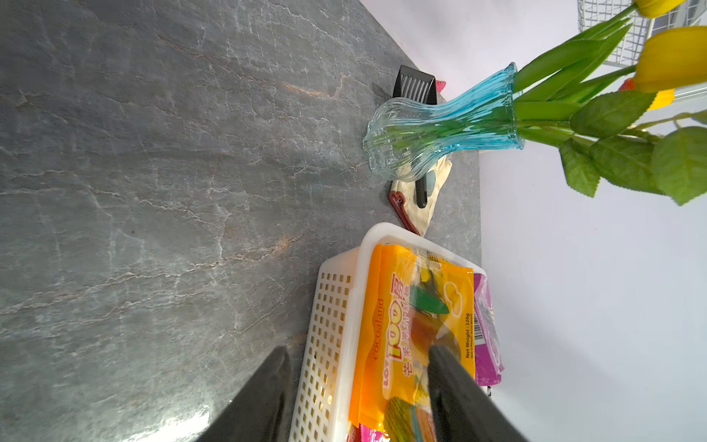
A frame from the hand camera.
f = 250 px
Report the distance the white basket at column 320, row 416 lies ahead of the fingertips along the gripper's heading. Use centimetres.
5.3 centimeters
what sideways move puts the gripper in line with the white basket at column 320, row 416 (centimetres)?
3.0 centimeters to the left
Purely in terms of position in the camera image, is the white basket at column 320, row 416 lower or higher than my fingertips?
lower
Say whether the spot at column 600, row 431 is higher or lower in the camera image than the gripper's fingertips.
lower
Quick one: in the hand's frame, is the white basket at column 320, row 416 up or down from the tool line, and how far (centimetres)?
14.5 centimeters down
